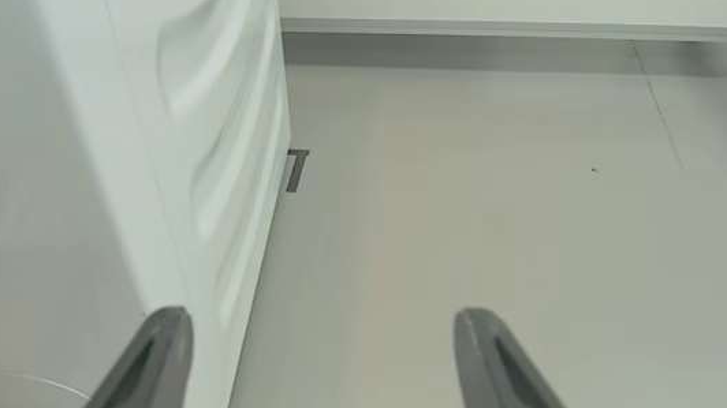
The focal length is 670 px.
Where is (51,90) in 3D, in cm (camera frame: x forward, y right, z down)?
(26.9, -12.7, -4.6)

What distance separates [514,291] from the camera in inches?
25.26

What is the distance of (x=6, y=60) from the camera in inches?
10.26

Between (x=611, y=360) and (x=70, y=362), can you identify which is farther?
(x=611, y=360)

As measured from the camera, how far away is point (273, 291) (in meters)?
0.641

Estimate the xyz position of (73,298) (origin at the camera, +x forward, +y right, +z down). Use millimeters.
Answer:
(346, -159, 50)

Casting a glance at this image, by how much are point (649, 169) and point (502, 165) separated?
6.20 inches

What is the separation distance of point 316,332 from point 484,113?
0.416 metres

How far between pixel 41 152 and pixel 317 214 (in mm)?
458

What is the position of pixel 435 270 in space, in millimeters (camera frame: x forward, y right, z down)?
(665, 66, 66)

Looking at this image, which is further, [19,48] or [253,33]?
[253,33]

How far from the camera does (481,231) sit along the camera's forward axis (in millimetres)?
711

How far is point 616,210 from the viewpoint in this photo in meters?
0.733

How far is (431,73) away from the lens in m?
0.983

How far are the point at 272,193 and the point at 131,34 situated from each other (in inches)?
14.77

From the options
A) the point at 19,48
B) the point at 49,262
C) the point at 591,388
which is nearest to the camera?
the point at 19,48

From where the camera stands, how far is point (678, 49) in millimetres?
1005

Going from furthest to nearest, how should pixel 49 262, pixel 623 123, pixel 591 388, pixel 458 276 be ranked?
pixel 623 123
pixel 458 276
pixel 591 388
pixel 49 262

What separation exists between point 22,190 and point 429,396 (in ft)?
1.194

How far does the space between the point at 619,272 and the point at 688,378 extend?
0.130m

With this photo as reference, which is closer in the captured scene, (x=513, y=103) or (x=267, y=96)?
(x=267, y=96)

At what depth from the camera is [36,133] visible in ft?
0.922

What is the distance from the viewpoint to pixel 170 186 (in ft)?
1.264
